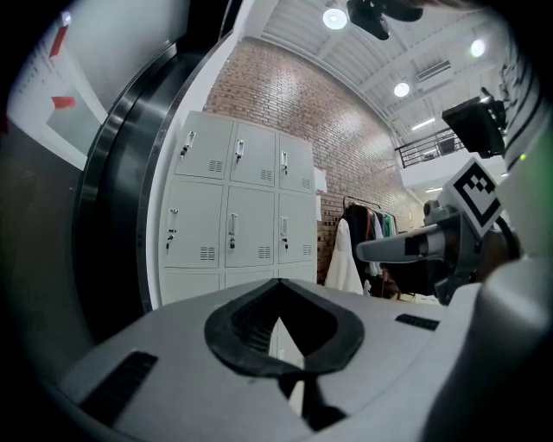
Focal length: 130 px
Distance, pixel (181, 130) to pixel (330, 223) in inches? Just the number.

64.6

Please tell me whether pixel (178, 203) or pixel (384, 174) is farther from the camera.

pixel (384, 174)

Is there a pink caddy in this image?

no

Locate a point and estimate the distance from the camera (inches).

(278, 284), 3.9 inches

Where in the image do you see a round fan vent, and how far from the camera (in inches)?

not in the image

